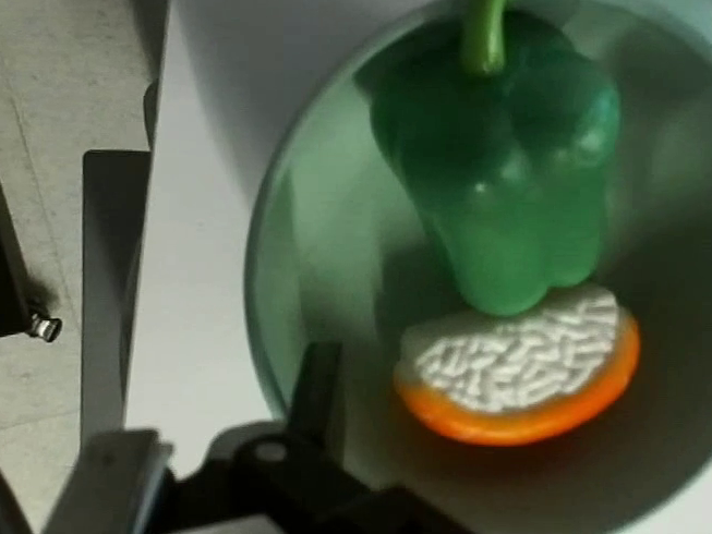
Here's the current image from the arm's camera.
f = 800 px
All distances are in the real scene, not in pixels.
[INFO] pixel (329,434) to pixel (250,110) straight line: 12.3 centimetres
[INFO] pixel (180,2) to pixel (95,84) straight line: 91.8 centimetres
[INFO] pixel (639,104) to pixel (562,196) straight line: 3.2 centimetres
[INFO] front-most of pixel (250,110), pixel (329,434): pixel (329,434)
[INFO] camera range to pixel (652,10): 15.4 centimetres
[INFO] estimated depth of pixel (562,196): 15.7 centimetres
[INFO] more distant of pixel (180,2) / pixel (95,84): pixel (95,84)
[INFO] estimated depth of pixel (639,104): 17.0 centimetres
